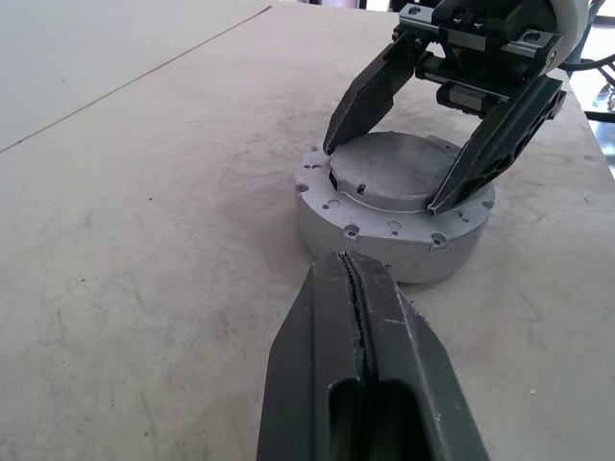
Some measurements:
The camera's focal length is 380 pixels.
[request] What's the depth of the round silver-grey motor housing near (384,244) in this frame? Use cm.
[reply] 15.1
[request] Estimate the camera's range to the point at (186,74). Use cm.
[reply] 34.7
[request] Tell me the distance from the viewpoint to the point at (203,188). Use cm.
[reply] 21.2
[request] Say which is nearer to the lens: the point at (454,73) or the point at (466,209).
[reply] point at (466,209)
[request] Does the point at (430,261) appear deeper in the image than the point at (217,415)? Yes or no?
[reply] yes
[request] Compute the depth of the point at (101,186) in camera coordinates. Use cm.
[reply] 21.3
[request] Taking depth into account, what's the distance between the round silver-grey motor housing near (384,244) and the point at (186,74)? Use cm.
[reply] 28.7
